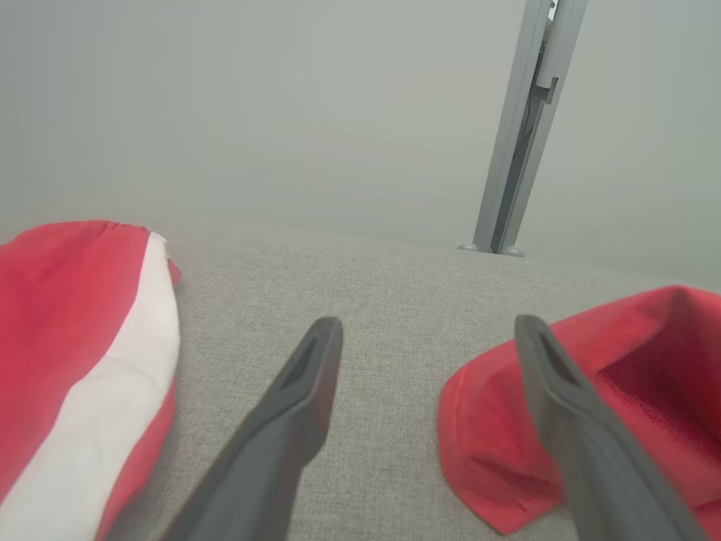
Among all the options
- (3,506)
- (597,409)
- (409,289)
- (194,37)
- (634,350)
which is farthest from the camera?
(194,37)

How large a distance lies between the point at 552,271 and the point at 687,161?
0.399 meters

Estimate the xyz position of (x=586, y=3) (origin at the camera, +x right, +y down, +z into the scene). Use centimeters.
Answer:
(28.2, -34.0, 51.9)

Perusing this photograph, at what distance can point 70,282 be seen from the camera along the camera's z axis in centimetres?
27.4

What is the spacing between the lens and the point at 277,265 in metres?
0.353

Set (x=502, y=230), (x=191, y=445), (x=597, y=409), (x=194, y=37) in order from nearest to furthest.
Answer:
(x=597, y=409), (x=191, y=445), (x=194, y=37), (x=502, y=230)

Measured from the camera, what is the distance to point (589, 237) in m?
0.669

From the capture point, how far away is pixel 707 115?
0.545m

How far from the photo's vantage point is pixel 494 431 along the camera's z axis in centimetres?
16.1

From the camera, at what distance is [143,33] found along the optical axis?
2.049 feet

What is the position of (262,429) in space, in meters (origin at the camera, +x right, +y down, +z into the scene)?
(-0.016, 0.026, 0.074)

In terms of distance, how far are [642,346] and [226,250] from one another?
317 mm

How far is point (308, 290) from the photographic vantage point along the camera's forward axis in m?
0.317

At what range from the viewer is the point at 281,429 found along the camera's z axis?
2.93 inches

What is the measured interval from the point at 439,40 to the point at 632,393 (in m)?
0.548

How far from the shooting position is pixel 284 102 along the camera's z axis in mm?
639

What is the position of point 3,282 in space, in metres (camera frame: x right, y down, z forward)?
(-0.186, 0.007, 0.254)

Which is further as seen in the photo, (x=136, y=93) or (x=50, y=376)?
(x=136, y=93)

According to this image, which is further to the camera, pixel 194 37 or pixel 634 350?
pixel 194 37

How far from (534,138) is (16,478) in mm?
642

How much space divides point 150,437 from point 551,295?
0.933 ft

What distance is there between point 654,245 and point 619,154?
177mm
